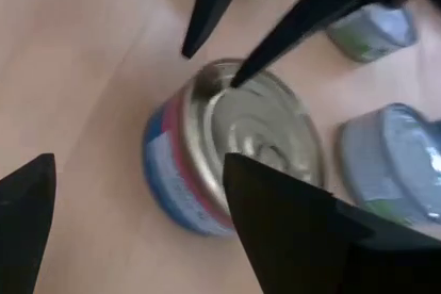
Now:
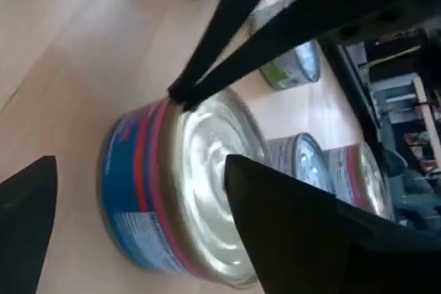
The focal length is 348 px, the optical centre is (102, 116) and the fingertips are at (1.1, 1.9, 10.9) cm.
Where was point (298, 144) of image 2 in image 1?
[388, 116]
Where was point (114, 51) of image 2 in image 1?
[172, 63]
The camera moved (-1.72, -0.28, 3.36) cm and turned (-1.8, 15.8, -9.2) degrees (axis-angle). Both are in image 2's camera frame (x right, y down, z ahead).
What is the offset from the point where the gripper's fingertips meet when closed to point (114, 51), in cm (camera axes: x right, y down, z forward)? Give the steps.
Match in image 1: (172, 63)
Lens distortion: small
Without the rotation = (172, 63) rotated by (1.8, -15.8, 9.2) degrees = (84, 57)
Shift in x = 84 − 114 = -30 px
Pixels from centre = 84 − 102 = -18 px
Depth = (focal length × move right − pixels from centre × move ahead) ÷ shift = (348 × (-1.72) − (-18) × 3.36) ÷ (-30) = (-598.56 − (-60.48)) ÷ (-30) = -538.08 ÷ (-30) = 17.9 cm
Right of the camera = (x − centre x) × depth ÷ focal length = (114 − 102) × 17.9 ÷ 348 = 0.6 cm
Down from the camera = (y − centre y) × depth ÷ focal length = (51 − 116) × 17.9 ÷ 348 = -3.3 cm
From the fingertips = (right, down, depth) − fingertips = (0.6, -3.3, 17.9) − (1.1, 1.9, 10.9) = (-0.5, -5.2, 7.0) cm
Would the fingertips close on that exact spot? no
